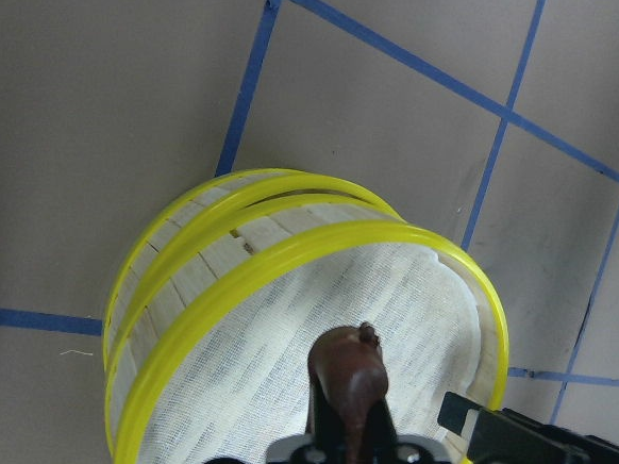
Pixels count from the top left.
<question>How far away does the spot at pixel (351, 424) sit from the point where this was shot?
Options: 5.1 centimeters | 13.8 centimeters | 8.4 centimeters</question>
<answer>13.8 centimeters</answer>
<question>I want to know how far the spot at pixel (129, 27) is from the spot at pixel (351, 424).
Options: 48.2 centimeters | 24.8 centimeters | 12.8 centimeters</question>
<answer>24.8 centimeters</answer>
<question>Distance of the spot at pixel (252, 342) relative to the spot at pixel (68, 318)?
Options: 12.2 centimeters | 26.7 centimeters | 5.6 centimeters | 58.3 centimeters</question>
<answer>12.2 centimeters</answer>
<question>Need the farther of the spot at pixel (501, 230) and the spot at pixel (252, 342) from the camera.
Options: the spot at pixel (252, 342) | the spot at pixel (501, 230)</question>
<answer>the spot at pixel (501, 230)</answer>
<question>What is the Euclidean distance between the spot at pixel (212, 322) and the spot at pixel (60, 45)?
Options: 31.8 centimeters | 5.7 centimeters | 10.1 centimeters | 17.9 centimeters</question>
<answer>17.9 centimeters</answer>
<question>Please tell me whether the spot at pixel (212, 322) or the spot at pixel (129, 27) is farther from the camera.
Options: the spot at pixel (129, 27) | the spot at pixel (212, 322)</question>
<answer>the spot at pixel (129, 27)</answer>
